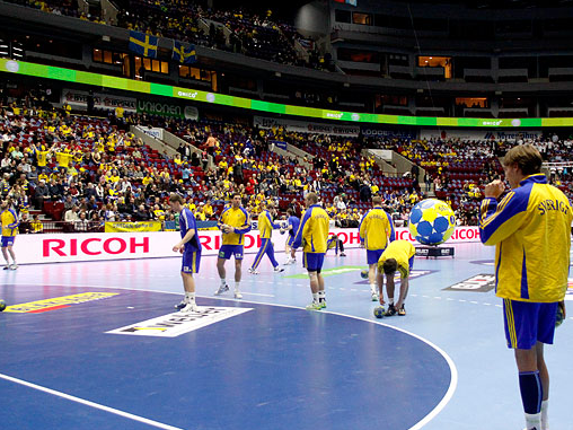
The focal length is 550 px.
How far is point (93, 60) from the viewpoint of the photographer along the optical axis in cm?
3824

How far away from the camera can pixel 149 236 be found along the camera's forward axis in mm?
21657

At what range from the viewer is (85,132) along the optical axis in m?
29.8

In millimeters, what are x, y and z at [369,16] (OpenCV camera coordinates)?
(8055, -19211, 53211)

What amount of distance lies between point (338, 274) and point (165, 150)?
20.8 metres

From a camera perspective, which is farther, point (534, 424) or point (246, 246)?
point (246, 246)

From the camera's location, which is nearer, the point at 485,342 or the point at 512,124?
the point at 485,342

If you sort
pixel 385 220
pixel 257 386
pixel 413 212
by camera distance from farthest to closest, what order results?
pixel 413 212 → pixel 385 220 → pixel 257 386

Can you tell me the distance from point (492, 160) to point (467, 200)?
10.1 metres

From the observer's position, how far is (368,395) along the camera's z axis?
4.84 meters

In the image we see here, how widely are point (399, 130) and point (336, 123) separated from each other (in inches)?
286

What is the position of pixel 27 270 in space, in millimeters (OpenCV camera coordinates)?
(-7850, 1686, 17035)

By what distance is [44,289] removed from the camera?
12633mm

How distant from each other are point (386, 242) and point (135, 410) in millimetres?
6256

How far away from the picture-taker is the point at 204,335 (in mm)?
7557

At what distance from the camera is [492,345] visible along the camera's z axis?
21.9 feet

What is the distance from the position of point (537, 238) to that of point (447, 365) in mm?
2648

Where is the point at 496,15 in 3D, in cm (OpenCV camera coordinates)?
(2090, -1982, 5396)

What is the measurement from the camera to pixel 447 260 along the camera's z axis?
1951 centimetres

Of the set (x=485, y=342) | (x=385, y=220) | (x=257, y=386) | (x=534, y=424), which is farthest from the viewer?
(x=385, y=220)

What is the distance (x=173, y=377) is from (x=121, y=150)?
25555mm

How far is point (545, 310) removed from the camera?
3.68 m

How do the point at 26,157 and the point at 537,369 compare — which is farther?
the point at 26,157
